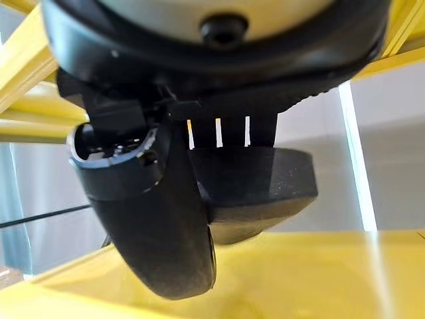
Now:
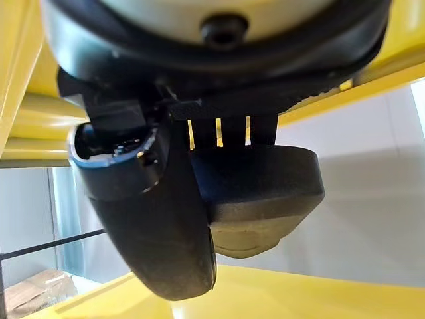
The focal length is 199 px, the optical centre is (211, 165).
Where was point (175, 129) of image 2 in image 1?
on the gripper
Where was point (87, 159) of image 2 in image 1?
on the gripper
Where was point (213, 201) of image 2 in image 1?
on the gripper
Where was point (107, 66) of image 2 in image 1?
on the gripper
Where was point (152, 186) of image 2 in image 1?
on the gripper
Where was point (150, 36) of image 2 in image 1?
on the gripper
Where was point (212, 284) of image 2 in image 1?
on the gripper
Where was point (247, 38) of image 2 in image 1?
on the gripper
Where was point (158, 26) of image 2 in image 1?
on the gripper
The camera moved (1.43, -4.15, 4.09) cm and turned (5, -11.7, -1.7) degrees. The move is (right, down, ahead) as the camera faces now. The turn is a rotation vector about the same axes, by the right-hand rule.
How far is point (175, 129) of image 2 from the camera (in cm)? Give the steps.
In image 1: it moves with the camera, so can't triangulate
Depth ~ 6.8 cm
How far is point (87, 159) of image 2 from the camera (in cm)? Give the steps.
In image 1: it moves with the camera, so can't triangulate
Depth ~ 5.7 cm
